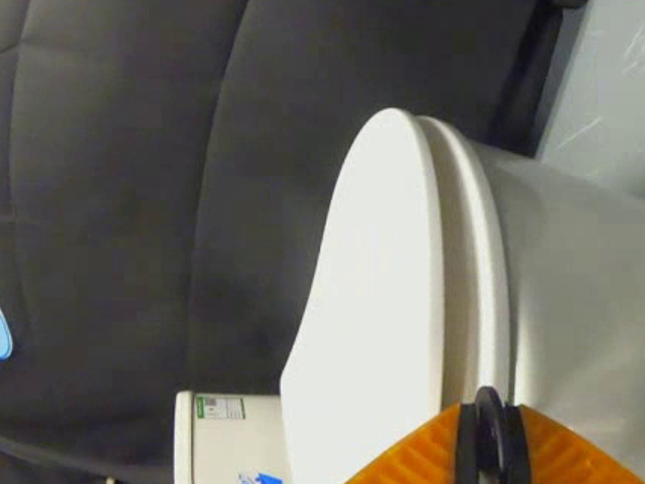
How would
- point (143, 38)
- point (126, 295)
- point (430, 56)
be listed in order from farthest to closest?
point (126, 295), point (430, 56), point (143, 38)

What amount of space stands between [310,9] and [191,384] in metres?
0.934

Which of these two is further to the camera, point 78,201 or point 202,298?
point 202,298

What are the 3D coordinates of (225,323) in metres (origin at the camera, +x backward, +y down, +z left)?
(-1.023, 0.198, 0.216)

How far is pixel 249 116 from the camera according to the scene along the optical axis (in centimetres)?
80.2

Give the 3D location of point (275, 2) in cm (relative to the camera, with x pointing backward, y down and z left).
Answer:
(-70.4, -43.0, 10.6)

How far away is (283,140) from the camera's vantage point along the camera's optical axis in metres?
0.839

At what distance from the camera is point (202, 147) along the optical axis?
816 mm

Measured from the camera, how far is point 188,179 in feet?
2.762

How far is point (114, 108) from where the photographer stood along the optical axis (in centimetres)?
74.6

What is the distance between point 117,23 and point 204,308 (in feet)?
2.071

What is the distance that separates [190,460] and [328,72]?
28.30 inches

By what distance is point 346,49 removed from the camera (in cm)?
77.0

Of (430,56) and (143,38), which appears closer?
(143,38)

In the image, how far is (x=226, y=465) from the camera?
1.930 feet

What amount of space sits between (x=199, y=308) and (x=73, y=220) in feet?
1.075

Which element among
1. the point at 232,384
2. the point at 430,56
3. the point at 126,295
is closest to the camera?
the point at 430,56

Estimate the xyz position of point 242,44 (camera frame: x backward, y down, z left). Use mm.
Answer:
(-734, -353, 153)

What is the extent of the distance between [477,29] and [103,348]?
1080 mm

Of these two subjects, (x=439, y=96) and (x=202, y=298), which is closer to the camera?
(x=439, y=96)

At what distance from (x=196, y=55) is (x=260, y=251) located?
42.7cm

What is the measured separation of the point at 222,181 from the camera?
0.855 metres

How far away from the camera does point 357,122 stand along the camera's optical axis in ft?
2.781
